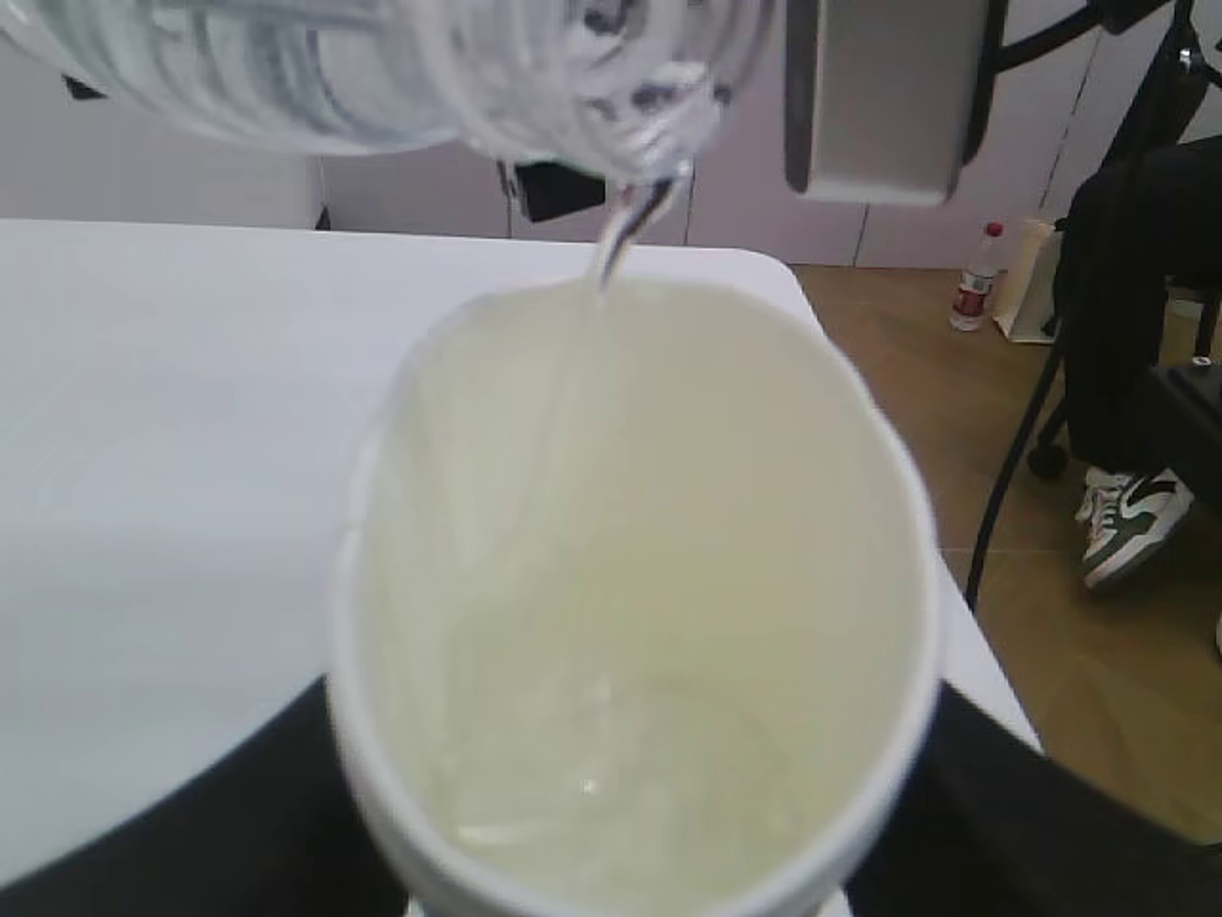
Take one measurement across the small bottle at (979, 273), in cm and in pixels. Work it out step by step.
Actual size ≈ 25.9 cm
Edge pixels: (962, 329), (995, 223)
Size in pixels = √((995 - 962)² + (329 - 223)²) = 111 px
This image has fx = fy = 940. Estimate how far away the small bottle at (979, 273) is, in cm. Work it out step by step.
Distance = focal length × actual size / size in pixels = 940 × 25.9 / 111 = 219.3 cm
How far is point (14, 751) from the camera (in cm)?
23.2
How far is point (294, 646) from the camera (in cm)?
26.7
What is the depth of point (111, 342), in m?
0.392
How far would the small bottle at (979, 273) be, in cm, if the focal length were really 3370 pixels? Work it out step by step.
Distance = focal length × actual size / size in pixels = 3370 × 25.9 / 111 = 786.3 cm
